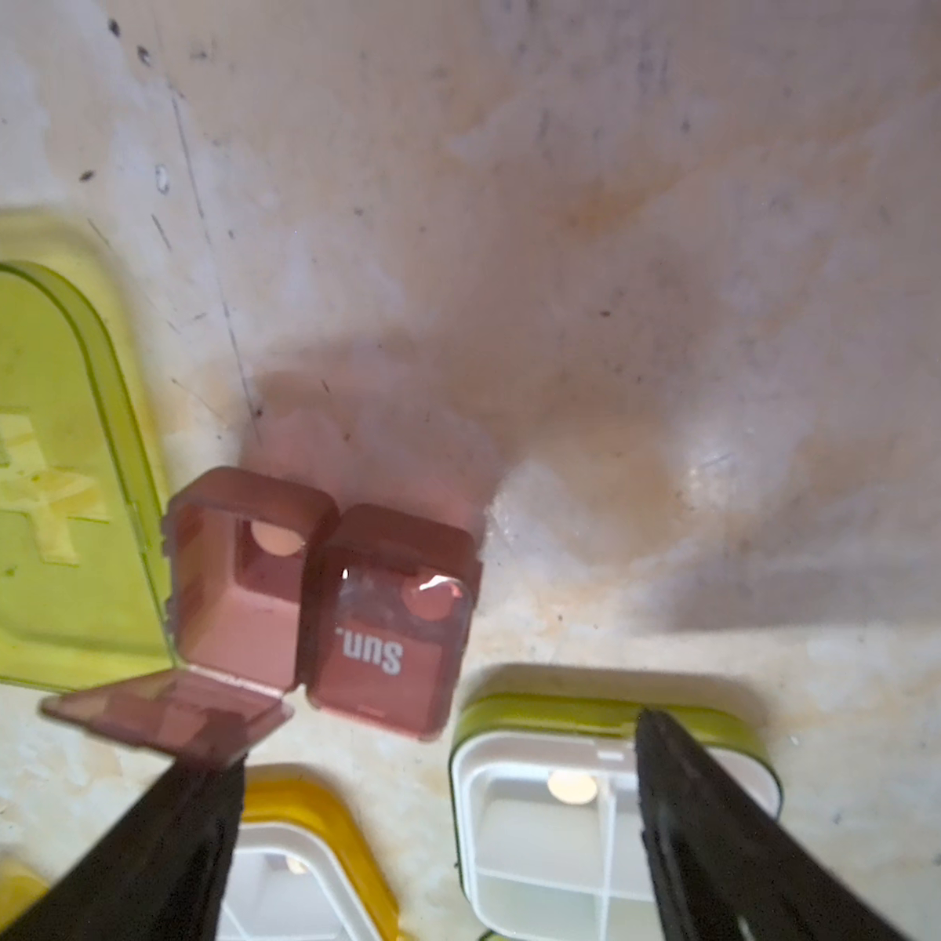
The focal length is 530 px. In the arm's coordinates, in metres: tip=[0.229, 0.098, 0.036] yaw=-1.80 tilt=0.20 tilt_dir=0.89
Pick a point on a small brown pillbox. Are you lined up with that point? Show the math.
Small brown pillbox: at (393, 643)
Going straight down, the gripper lands at: (442, 726)
Error right in the image: about -0.009 m
Error up in the image: about 0.018 m
Image right, in the arm's axes = (cos(yaw), sin(yaw)) = (cos(-1.80), sin(-1.80)) = (-0.227, -0.974)
Image up, in the arm's axes = (-sin(yaw), cos(yaw)) = (0.974, -0.227)
Move = error right * image right + error up * image up = -0.009 * (-0.227, -0.974) + 0.018 * (0.974, -0.227) = (0.020, 0.005) m
New position = tip + move = (0.229, 0.098) + (0.020, 0.005) = (0.249, 0.103) m
Distance to move = sqrt(0.020^2 + 0.005^2) = 0.021 m
Lined up (within 0.02 m)? 0.021 >= 0.02, so no
